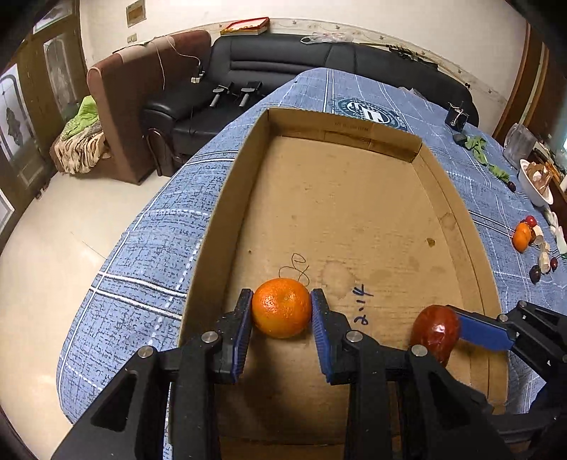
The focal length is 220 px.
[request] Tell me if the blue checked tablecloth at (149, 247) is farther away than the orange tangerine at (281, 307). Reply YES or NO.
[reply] YES
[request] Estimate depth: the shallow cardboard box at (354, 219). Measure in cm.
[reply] 17.5
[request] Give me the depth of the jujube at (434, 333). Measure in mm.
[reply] 87
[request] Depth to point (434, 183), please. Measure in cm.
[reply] 19.9
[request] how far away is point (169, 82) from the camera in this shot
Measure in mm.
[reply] 1014
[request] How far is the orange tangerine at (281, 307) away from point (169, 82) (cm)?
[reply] 157.7
